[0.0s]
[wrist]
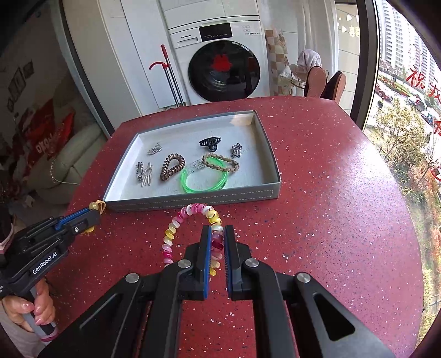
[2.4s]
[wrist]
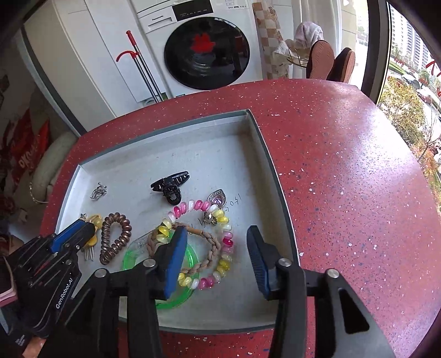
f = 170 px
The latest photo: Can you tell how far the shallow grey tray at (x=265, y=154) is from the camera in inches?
5.9 inches
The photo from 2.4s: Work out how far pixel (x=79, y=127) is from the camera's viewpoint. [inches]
29.6 inches
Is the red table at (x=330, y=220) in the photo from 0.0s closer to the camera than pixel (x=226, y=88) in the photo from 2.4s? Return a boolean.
True
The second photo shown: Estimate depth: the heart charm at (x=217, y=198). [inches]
6.2 inches
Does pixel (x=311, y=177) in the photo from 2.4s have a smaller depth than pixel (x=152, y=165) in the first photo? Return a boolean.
True
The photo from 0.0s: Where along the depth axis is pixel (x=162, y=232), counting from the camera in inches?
9.3 inches
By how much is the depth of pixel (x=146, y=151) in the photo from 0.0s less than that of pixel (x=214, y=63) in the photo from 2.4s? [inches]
16.9 inches
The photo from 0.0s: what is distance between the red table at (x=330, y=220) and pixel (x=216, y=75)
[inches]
45.4 inches
